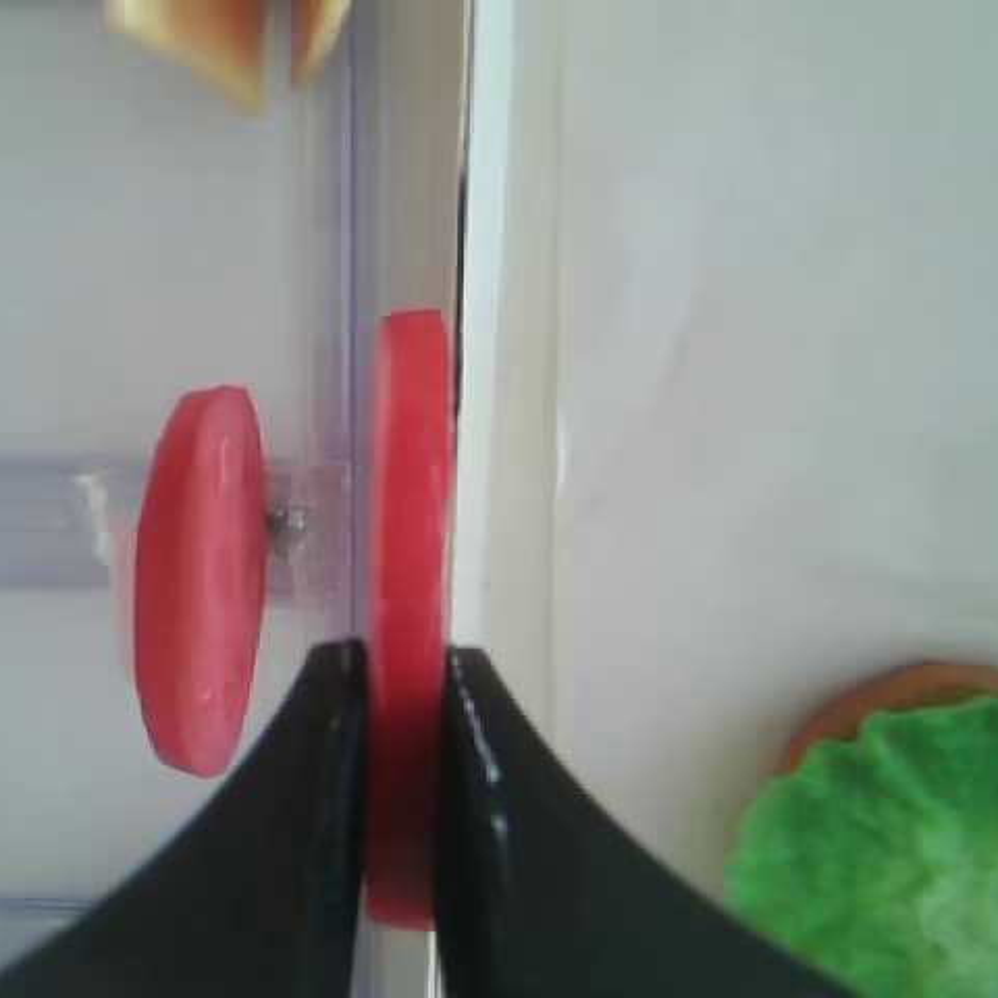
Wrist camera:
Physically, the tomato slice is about 6.6 centimetres in length.
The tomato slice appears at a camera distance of 10.3 centimetres.
